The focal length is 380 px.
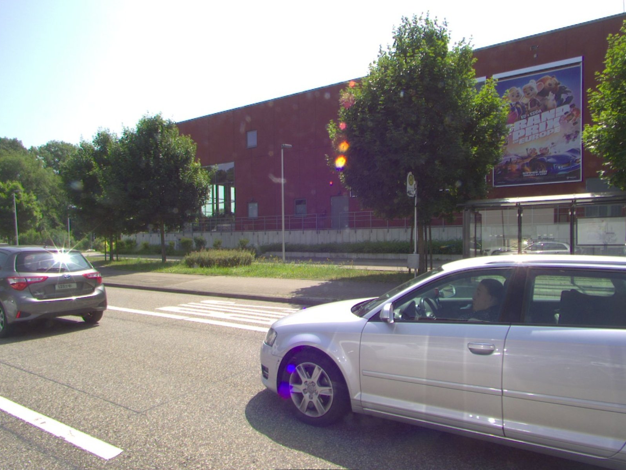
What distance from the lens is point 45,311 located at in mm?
6400

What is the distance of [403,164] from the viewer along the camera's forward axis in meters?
11.6

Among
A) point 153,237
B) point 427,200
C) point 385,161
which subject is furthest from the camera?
point 153,237

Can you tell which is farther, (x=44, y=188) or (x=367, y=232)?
(x=44, y=188)

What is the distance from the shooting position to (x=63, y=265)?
23.4 ft

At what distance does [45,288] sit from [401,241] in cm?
1968

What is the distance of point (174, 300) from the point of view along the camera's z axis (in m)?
10.9

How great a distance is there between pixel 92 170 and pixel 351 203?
55.4 ft

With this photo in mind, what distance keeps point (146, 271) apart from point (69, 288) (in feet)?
39.7

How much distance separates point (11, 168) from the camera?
254 feet

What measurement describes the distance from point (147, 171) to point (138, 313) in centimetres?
1361

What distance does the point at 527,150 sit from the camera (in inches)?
862

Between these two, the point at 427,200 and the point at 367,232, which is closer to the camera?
the point at 427,200

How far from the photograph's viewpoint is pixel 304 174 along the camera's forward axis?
98.0 feet

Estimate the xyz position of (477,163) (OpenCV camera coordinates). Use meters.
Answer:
(5.12, -2.14, 11.94)

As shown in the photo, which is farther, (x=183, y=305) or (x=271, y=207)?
(x=271, y=207)

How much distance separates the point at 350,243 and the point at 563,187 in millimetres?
12492

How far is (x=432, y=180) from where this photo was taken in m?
12.8

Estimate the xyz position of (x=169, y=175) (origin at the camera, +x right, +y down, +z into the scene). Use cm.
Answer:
(-781, -312, 2101)

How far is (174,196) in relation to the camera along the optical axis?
20.9 m

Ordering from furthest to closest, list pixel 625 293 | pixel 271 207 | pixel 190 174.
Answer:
pixel 271 207 > pixel 190 174 > pixel 625 293

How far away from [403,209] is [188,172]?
14.1 m

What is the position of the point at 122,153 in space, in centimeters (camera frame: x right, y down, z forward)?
(-1037, -423, 2099)
